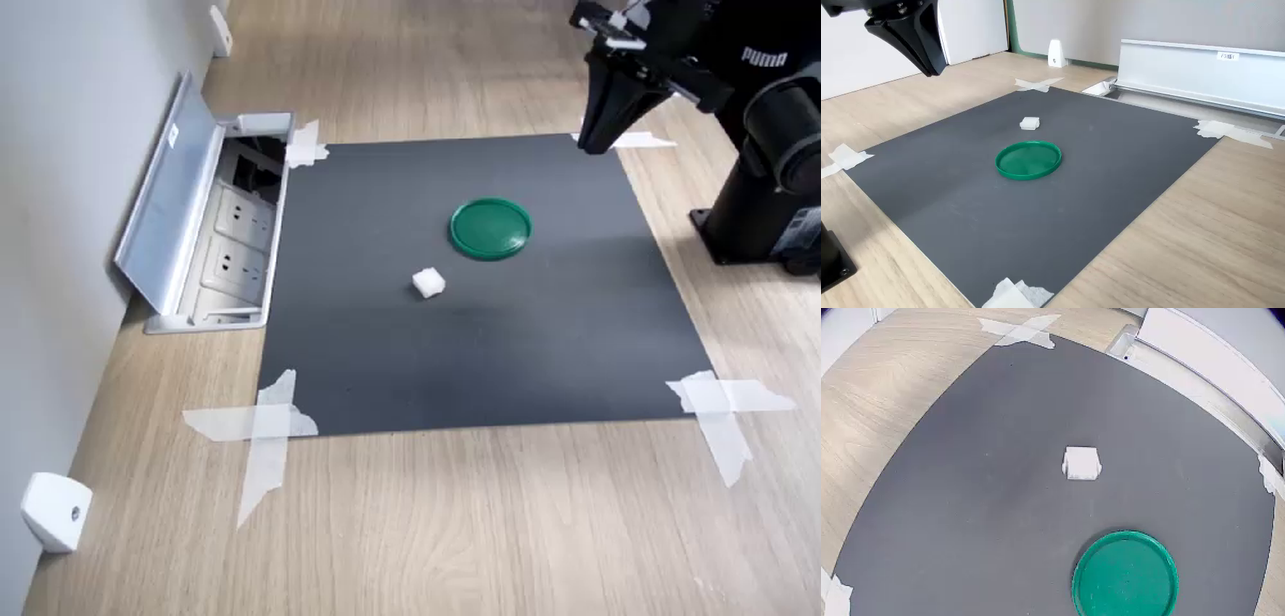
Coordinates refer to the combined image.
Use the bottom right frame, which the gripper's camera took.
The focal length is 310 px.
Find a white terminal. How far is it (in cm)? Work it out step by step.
Pixel: (1081, 464)
Edge pixels: (1062, 462), (1101, 464)
Size in the image = sqrt((1101 - 1062)^2 + (464 - 462)^2) = 39 px
True size: about 3.1 cm
Depth = focal length * true size / size in the image = 310 * 3.1 / 39 = 24.6 cm
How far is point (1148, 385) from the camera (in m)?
0.293
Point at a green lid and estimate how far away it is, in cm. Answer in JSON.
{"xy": [1123, 586], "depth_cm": 21.7}
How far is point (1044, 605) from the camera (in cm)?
21.0
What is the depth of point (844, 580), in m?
0.195
